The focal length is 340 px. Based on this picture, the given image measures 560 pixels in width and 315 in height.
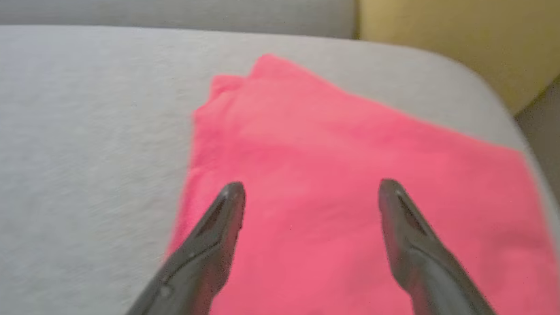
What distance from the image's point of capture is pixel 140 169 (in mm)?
220

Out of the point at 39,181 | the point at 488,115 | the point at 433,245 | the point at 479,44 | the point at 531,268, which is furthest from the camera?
the point at 479,44

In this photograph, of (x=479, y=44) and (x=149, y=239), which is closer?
(x=149, y=239)

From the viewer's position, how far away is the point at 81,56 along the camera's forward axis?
283 millimetres

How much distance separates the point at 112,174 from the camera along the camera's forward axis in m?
0.217

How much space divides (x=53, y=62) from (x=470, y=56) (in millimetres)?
440

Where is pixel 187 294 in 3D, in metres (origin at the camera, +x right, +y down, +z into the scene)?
(-0.019, 0.029, 0.070)

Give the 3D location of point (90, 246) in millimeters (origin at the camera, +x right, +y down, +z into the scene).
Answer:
(-104, 49, 191)

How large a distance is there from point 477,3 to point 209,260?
16.03 inches

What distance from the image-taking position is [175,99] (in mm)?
258

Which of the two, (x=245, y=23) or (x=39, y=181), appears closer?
(x=39, y=181)

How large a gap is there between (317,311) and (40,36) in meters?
0.319

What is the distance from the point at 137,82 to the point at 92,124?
0.160 feet

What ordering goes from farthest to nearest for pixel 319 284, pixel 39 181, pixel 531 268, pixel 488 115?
pixel 488 115, pixel 39 181, pixel 531 268, pixel 319 284

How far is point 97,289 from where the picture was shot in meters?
0.179

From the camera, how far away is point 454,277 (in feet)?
0.222

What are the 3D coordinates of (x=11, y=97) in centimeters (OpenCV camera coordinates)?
(-19.2, -4.3, 25.0)

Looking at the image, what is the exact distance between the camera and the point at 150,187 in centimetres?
21.3

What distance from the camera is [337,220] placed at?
16.7cm

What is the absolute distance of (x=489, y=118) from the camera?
11.51 inches

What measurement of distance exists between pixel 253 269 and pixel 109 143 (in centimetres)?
13.9

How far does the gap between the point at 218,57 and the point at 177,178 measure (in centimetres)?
12.7

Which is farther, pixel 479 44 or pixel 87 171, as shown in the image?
pixel 479 44
